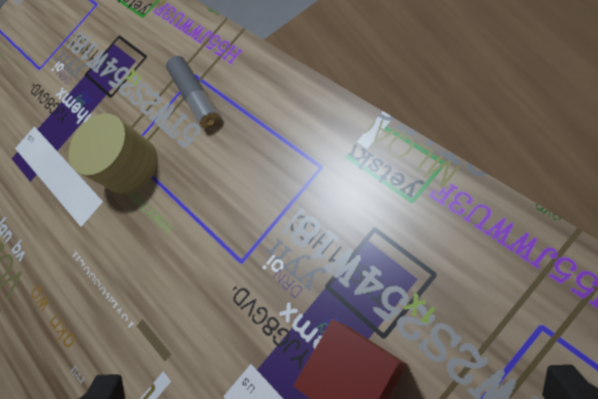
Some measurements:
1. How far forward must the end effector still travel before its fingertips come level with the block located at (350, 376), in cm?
That'd be 2.0 centimeters.
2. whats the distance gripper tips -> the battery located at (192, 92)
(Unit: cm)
It measures 15.5 centimeters.
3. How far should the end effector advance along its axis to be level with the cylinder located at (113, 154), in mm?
105 millimeters along the approach axis.
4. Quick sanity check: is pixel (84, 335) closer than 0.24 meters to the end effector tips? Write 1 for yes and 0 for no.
1
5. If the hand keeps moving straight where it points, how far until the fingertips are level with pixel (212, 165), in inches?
4.5 inches ahead.
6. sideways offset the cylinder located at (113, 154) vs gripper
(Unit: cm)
9.0 centimeters left to line up with the cylinder located at (113, 154).
